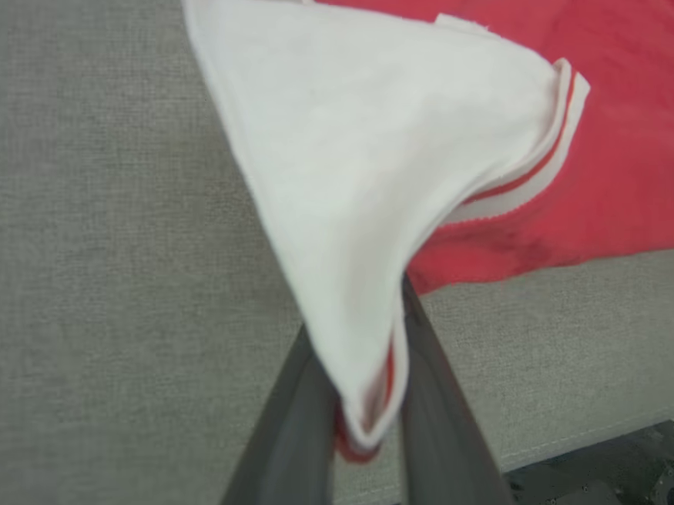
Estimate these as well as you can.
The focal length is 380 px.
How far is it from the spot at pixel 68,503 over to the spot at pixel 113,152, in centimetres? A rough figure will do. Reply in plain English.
Measured point to point, the spot at pixel 68,503 and the spot at pixel 113,152 are 14 cm apart.
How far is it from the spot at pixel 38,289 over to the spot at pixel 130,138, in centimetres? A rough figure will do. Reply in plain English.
Measured point to point, the spot at pixel 38,289 and the spot at pixel 130,138 are 7 cm apart.
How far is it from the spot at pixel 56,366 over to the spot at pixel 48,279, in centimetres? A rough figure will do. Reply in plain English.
Measured point to point, the spot at pixel 56,366 and the spot at pixel 48,279 are 3 cm apart.
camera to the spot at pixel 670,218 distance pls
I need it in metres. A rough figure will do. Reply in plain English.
The spot at pixel 670,218 sits 0.21 m from the camera.
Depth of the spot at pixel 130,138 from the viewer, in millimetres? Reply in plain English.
The camera sees the spot at pixel 130,138 at a depth of 158 mm.
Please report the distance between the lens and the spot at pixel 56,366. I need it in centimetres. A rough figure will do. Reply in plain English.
Looking through the camera, the spot at pixel 56,366 is about 15 cm away.
